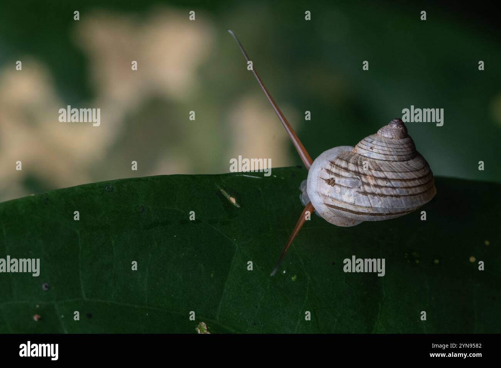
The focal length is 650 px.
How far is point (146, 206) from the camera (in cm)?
6.3
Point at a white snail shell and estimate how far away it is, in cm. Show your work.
Location: (373, 184)
Opposite edges: (308, 196), (427, 163)
Apparent size = √((427 - 308)² + (196 - 163)²) = 123 px
Physical size ≈ 1.2 cm
Distance = focal length × physical size / apparent size = 650 × 1.2 / 123 = 6.3 cm
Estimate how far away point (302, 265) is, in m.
0.065
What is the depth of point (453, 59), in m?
0.082
